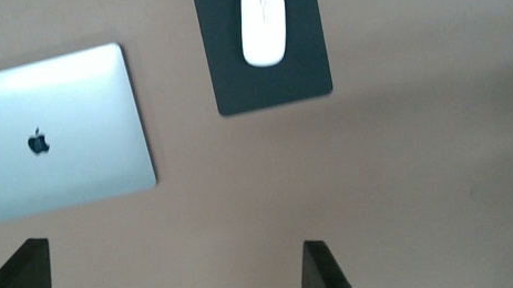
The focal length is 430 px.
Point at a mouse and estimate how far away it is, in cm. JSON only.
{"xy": [262, 21], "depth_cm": 56.2}
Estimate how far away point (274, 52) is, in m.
0.58
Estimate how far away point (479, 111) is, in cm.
60.7
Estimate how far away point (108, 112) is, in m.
0.61
